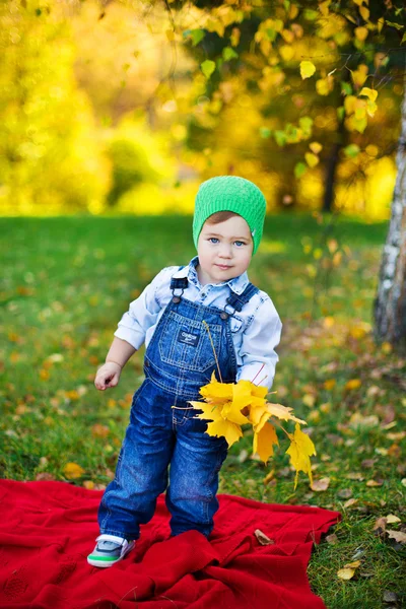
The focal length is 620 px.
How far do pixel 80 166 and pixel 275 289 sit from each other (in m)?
12.4

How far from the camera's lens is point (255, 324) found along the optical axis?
2.43m

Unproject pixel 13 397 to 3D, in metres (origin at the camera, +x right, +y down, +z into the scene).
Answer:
(-1.32, 0.65, 4.34)

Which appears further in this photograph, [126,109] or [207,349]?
[126,109]

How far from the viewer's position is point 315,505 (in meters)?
3.09

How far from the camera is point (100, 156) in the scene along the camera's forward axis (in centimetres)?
1914

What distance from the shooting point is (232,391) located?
7.01 feet

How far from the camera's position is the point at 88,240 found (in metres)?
10.4

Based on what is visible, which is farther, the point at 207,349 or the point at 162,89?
the point at 162,89

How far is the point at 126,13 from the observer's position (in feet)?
15.6

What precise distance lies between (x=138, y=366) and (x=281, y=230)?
7067 mm

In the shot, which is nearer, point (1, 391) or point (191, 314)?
point (191, 314)

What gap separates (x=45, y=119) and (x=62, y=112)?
20.8 inches

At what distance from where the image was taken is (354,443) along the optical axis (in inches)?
144

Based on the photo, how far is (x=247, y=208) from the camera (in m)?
2.38

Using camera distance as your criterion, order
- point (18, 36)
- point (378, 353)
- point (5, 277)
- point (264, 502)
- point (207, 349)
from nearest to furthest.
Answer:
point (207, 349), point (264, 502), point (378, 353), point (5, 277), point (18, 36)

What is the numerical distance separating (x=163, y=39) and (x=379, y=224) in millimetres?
9675

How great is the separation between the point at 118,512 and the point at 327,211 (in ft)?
46.4

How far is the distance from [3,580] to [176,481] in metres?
0.74

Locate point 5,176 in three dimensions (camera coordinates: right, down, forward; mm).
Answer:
(-5515, -3587, 17375)

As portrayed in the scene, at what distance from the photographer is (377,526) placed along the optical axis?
2.74 m

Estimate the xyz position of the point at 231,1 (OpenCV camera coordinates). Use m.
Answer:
(0.17, -1.73, 3.55)

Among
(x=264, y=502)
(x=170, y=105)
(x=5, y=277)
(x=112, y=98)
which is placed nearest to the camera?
(x=264, y=502)
